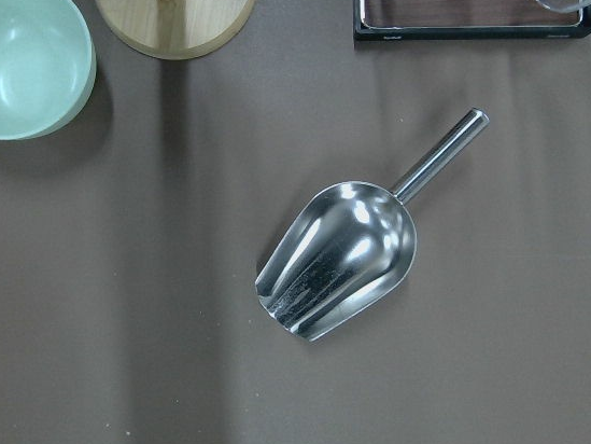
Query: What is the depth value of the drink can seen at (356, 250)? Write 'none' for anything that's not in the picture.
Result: none
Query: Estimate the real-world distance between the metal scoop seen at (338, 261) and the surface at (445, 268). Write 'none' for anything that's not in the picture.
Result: Roughly 0.099 metres.
